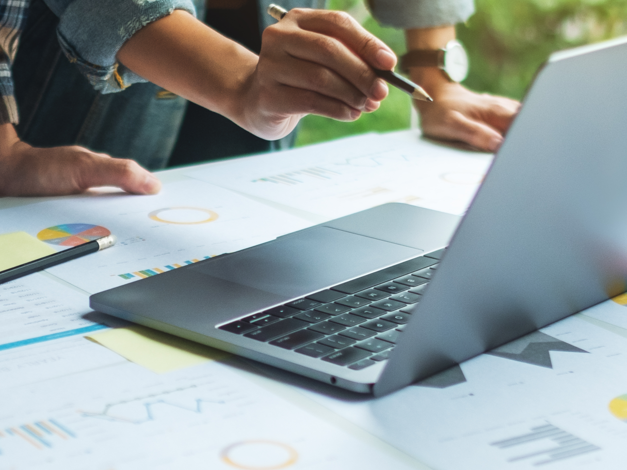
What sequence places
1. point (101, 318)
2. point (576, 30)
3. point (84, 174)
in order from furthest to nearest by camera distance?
point (576, 30) > point (84, 174) > point (101, 318)

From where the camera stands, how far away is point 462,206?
1167 millimetres

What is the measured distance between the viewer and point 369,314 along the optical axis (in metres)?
0.86

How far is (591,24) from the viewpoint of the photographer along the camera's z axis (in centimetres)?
359

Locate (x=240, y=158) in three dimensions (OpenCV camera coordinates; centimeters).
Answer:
(-8, -8, 131)

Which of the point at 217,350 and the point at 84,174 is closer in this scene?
the point at 217,350

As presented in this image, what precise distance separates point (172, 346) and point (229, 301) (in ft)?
0.23

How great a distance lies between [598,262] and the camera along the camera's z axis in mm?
886

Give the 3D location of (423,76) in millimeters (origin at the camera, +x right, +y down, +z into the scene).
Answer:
(131, -192, 1574)

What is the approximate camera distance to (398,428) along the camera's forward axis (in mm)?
711

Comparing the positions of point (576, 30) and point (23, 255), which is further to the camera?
point (576, 30)

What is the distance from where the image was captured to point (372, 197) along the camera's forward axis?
1185 mm

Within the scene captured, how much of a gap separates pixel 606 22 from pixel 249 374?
296 cm

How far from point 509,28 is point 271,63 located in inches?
107

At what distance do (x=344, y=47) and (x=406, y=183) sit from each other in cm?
25

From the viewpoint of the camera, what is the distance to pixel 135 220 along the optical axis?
1.10m

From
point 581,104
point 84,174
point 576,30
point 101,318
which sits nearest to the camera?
point 581,104

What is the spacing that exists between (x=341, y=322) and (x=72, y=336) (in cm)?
18

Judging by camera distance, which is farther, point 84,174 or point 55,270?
point 84,174

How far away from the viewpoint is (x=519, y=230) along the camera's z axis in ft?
2.44

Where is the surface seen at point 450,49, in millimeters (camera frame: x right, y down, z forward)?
(163, -224, 1572)

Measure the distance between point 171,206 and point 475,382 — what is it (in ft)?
1.45

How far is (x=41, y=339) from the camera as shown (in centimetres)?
83
